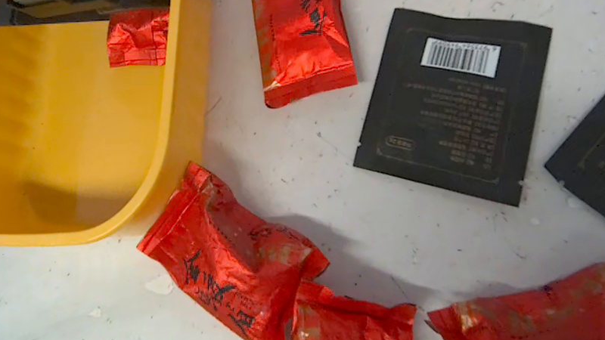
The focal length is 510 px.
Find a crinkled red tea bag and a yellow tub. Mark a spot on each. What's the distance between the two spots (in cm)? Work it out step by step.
Crinkled red tea bag: pixel (237, 259), depth: about 24.4 cm
Yellow tub: pixel (66, 140), depth: about 34.8 cm
Offset across the image: about 12.8 cm
Depth offset = 34.8 - 24.4 = 10.4 cm
Distance = sqrt(offset across the image^2 + depth offset^2) = sqrt(12.8^2 + 10.4^2) = 16.5 cm
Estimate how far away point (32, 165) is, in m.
0.352
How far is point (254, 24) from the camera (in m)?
0.312
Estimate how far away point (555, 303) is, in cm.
21.1
